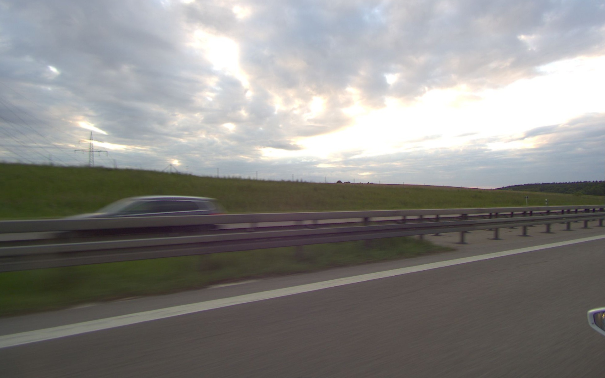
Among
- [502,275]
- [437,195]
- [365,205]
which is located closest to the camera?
[502,275]

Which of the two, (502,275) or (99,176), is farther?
(99,176)

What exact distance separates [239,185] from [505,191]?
188ft

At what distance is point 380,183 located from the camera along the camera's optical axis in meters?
47.0

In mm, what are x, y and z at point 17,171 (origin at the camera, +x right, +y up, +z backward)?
(-22204, 1496, -23938)

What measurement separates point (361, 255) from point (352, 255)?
29cm

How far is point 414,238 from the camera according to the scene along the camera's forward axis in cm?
910

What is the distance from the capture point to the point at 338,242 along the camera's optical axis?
6.87m

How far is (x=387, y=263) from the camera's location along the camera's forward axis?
6825 millimetres

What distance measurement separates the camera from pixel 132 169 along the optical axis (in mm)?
30204

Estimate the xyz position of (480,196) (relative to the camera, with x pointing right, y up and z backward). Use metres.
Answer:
(28.11, -0.75, -49.63)

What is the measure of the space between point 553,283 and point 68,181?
28251mm

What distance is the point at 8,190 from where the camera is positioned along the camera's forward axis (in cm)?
2000

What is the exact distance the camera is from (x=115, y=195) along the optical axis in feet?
72.3

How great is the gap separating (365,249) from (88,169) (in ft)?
93.3

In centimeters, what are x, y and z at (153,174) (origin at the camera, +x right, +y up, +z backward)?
(-1411, 152, -2899)

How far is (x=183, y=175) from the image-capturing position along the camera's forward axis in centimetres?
3193

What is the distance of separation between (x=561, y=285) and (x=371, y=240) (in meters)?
3.80

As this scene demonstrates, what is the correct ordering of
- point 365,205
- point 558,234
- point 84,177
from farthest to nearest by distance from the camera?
point 365,205, point 84,177, point 558,234

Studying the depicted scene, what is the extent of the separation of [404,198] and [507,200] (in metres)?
21.5

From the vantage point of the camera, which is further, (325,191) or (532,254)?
(325,191)

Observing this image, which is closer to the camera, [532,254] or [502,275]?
[502,275]

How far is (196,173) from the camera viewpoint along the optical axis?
32.4 metres
